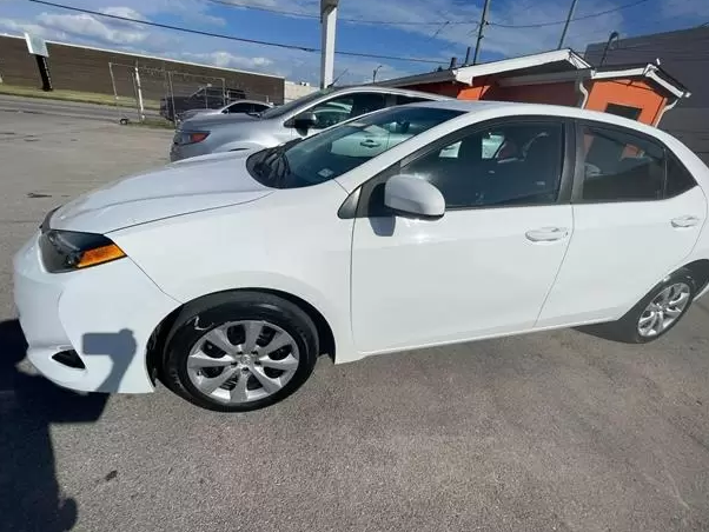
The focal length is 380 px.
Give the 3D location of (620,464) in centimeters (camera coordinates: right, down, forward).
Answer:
(139, 104, 195)

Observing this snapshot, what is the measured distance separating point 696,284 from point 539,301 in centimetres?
167

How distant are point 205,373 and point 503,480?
157 cm

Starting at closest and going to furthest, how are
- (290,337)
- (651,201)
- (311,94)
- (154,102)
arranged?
(290,337) → (651,201) → (311,94) → (154,102)

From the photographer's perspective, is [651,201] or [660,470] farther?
[651,201]

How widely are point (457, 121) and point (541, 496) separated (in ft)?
6.26

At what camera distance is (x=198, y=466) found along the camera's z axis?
176cm

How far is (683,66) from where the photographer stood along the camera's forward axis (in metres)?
16.8

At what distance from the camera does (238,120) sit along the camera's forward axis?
5.23 meters

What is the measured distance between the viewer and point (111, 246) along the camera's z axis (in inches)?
64.2

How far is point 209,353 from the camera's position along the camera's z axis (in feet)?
6.28

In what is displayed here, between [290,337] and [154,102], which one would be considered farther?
[154,102]

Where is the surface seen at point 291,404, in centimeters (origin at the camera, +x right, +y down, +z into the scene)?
(-36, 79, 216)

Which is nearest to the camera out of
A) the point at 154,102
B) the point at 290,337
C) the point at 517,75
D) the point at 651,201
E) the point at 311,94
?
the point at 290,337

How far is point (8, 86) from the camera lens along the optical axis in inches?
1239

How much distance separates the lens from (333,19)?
15142mm

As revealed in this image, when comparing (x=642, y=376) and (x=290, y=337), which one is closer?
(x=290, y=337)

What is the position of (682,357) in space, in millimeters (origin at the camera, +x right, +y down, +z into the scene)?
(2599, 722, 2936)

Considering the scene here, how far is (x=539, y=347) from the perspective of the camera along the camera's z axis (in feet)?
9.38

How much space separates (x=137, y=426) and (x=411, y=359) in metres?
1.64

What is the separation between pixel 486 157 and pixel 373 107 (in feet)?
11.9

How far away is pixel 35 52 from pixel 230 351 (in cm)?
3859

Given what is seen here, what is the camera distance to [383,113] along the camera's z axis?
283 centimetres
